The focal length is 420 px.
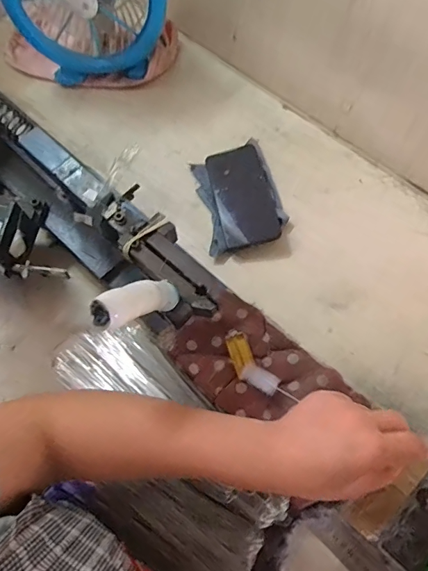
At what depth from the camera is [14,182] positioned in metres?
0.663

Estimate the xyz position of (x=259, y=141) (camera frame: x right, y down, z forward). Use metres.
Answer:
(0.071, -0.225, 0.651)

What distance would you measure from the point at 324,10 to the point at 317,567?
2.136 ft

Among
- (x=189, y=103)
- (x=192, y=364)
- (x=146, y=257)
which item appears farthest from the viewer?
(x=189, y=103)

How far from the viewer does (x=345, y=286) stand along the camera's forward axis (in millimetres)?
560

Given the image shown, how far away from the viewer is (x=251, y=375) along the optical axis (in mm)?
440

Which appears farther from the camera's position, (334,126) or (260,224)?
(334,126)

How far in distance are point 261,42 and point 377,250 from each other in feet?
1.202

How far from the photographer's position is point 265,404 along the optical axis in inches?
17.68

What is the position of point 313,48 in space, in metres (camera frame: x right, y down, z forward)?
(0.139, -0.330, 0.581)

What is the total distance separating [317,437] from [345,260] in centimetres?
31.7

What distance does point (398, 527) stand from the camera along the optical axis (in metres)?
0.411

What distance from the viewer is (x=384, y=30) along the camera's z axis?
0.493 metres

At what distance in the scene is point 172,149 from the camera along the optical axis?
66.0cm

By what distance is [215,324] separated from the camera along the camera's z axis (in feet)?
1.569

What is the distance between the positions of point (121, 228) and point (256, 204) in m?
0.227

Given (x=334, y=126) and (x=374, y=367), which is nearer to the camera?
(x=374, y=367)

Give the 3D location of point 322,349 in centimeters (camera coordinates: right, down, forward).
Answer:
(13.6, 8.0, 52.5)

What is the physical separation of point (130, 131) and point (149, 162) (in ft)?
0.249

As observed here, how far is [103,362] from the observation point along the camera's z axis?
1.772ft

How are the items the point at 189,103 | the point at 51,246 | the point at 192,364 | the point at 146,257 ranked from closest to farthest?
1. the point at 146,257
2. the point at 192,364
3. the point at 51,246
4. the point at 189,103

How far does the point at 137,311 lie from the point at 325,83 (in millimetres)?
481

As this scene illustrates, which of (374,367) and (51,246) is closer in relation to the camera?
(374,367)
